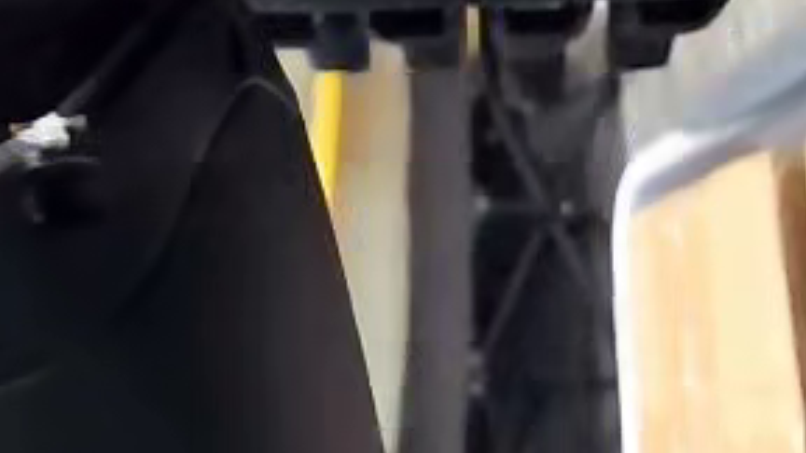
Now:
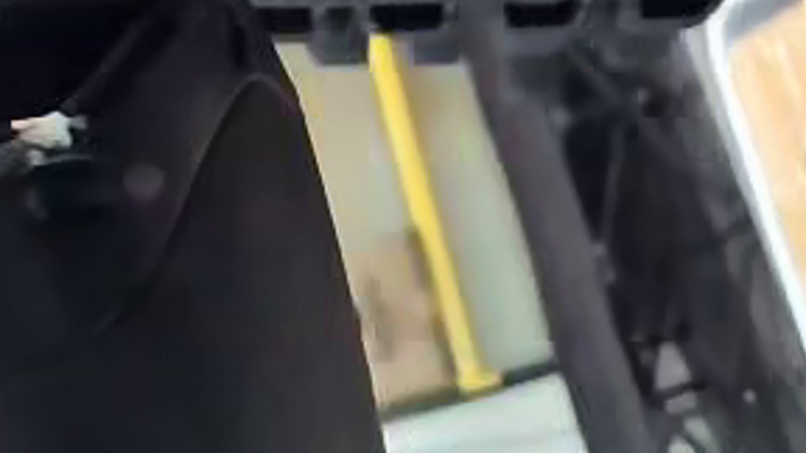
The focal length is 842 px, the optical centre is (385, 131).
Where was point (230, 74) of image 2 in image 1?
on the gripper
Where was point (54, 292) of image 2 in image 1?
on the gripper
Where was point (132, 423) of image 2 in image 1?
on the gripper
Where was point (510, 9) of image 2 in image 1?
on the gripper
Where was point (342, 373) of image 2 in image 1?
on the gripper
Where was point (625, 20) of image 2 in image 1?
on the gripper
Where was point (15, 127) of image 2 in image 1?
on the gripper
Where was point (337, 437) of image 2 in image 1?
on the gripper
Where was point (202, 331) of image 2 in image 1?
on the gripper
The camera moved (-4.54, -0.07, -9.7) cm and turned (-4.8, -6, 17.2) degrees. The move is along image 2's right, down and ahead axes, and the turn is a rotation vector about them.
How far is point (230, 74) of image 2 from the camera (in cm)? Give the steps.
Match in image 1: it moves with the camera, so can't triangulate
Depth: about 6.9 cm
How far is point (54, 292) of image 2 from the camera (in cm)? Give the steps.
Match in image 1: it moves with the camera, so can't triangulate
Depth: about 5.5 cm
